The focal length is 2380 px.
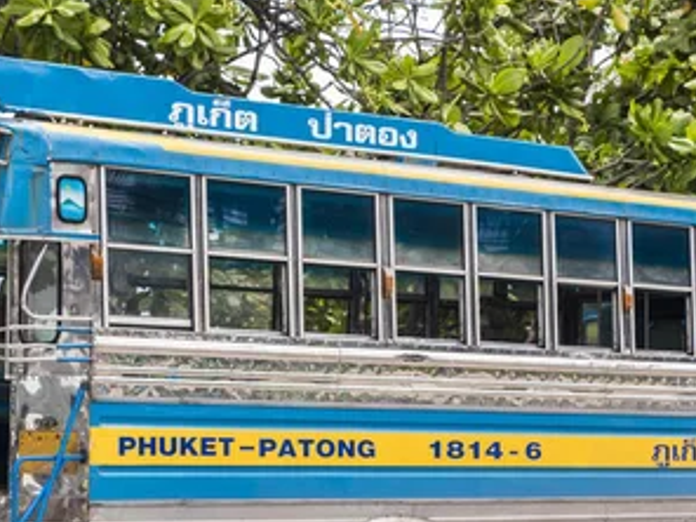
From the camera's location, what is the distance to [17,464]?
1198 cm

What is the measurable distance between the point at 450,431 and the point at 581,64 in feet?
16.0

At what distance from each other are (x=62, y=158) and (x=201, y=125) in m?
1.26

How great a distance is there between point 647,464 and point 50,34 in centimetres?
463

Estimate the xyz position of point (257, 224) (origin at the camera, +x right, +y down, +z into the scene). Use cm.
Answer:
(-49, -20, 1286)

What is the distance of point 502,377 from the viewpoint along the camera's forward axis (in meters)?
14.1

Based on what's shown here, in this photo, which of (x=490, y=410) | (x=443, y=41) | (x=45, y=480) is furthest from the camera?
(x=443, y=41)

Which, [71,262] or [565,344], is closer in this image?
[71,262]

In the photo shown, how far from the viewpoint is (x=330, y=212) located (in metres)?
13.2

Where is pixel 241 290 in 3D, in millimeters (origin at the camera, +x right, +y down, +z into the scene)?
(-575, 158, 12788)

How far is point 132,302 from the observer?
40.2 ft

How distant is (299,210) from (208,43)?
8.02 ft

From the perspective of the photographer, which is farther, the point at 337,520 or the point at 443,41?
the point at 443,41

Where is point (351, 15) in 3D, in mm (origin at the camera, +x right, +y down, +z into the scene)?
(24, -1697, 16495)

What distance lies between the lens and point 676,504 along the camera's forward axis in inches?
601

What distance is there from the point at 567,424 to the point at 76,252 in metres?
3.85

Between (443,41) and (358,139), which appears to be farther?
(443,41)

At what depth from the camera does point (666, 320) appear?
15.3 metres

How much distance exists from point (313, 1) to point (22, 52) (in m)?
2.32

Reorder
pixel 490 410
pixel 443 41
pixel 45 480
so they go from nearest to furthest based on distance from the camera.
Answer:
pixel 45 480
pixel 490 410
pixel 443 41

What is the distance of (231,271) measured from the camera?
1273cm

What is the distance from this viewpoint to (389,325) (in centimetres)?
1349

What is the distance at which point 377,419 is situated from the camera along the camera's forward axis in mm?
13411
